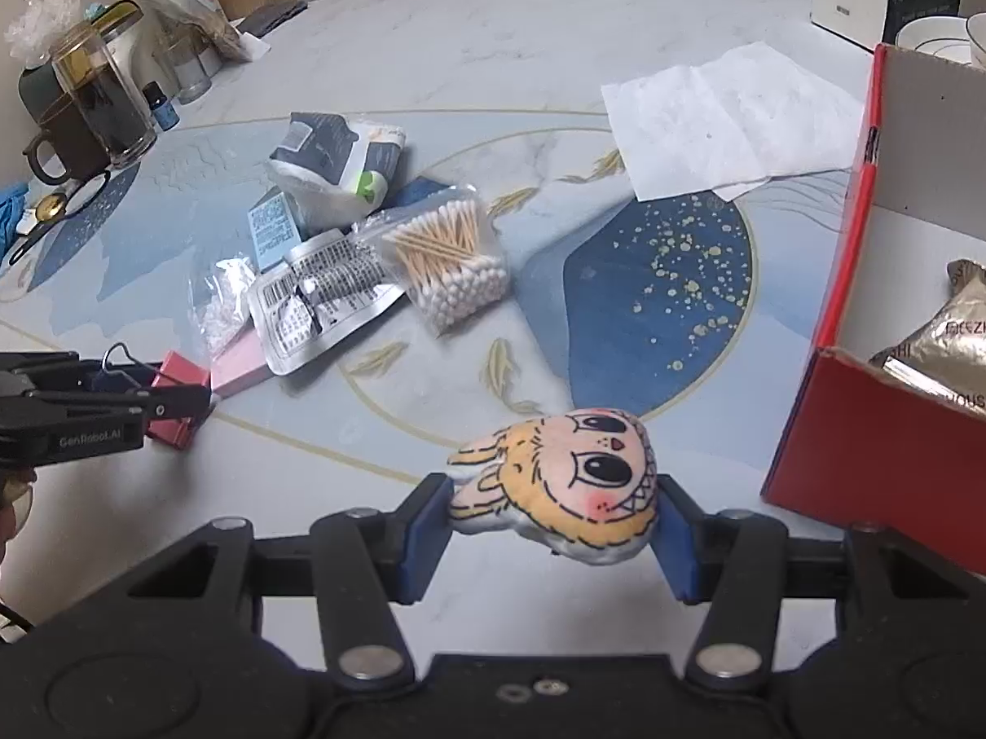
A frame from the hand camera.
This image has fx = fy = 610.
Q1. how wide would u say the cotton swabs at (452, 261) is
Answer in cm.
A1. Around 6.4 centimeters, I'd say.

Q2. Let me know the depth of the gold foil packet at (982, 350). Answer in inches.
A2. Estimated at 8.9 inches.

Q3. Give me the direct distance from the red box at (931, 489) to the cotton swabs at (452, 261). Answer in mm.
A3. Approximately 250 millimeters.

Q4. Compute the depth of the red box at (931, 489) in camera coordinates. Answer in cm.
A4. Approximately 16.8 centimeters.

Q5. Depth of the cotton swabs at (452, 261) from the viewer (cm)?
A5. About 31.9 centimeters from the camera.

